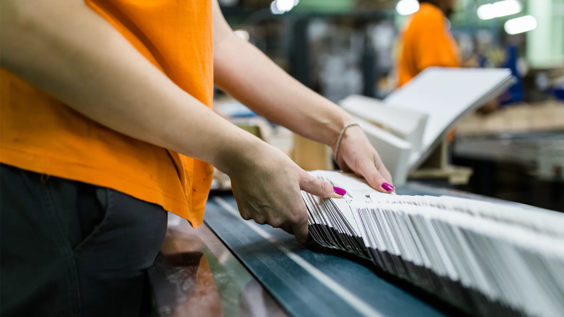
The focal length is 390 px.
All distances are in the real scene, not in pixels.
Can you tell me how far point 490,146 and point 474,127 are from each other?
69 centimetres

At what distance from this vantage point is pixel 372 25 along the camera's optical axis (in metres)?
4.41

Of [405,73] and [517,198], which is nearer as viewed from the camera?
[405,73]

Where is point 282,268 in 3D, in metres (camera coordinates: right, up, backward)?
(0.00, -0.15, -0.55)

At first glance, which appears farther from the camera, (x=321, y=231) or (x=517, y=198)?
(x=517, y=198)

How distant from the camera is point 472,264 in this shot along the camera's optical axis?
39 centimetres

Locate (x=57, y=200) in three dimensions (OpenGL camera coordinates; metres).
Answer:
(-0.27, -0.05, -0.47)

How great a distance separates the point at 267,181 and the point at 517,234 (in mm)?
304

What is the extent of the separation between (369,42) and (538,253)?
14.0 feet

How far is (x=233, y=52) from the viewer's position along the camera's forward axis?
84 cm

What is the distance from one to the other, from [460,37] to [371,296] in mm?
4995

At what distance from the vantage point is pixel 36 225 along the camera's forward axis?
46cm

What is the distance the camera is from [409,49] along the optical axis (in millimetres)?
2338

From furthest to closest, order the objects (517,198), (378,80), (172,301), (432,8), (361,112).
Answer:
(378,80)
(517,198)
(432,8)
(361,112)
(172,301)

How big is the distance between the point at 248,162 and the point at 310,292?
0.19 m

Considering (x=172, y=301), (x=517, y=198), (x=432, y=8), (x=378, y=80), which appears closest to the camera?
(x=172, y=301)

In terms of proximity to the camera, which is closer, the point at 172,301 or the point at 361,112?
the point at 172,301

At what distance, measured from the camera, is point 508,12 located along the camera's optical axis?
5.92m

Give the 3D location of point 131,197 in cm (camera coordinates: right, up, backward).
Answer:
(-19, -5, -49)

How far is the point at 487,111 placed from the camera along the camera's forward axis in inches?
110

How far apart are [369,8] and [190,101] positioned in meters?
4.40

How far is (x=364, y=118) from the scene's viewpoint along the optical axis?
55.7 inches

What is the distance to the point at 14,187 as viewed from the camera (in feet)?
1.52
